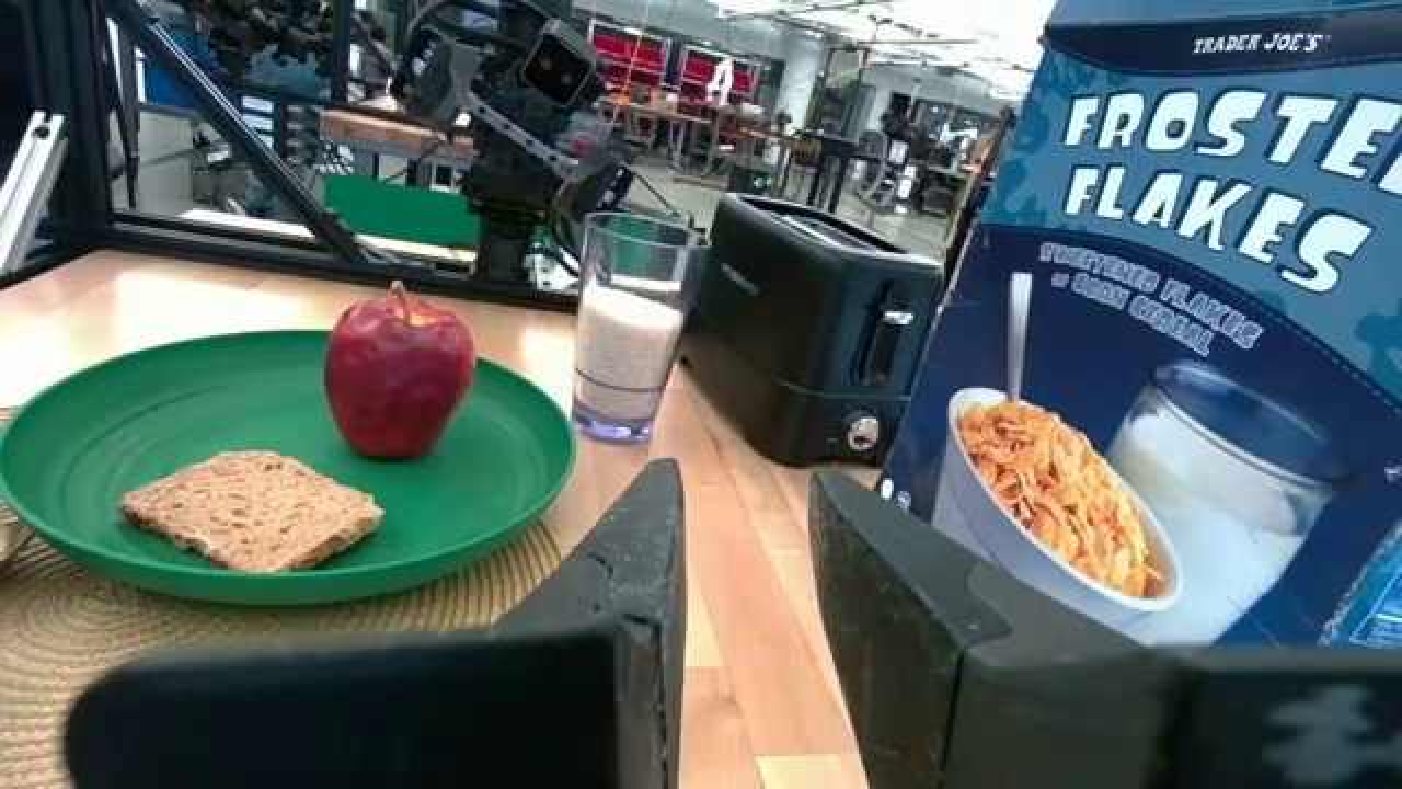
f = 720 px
Which half, bottom or top, does the red apple occupy after the frame is given a three-quarter turn anticlockwise?
top
If the robot was trying to centre the red apple, did its aim overshoot to the right?
yes
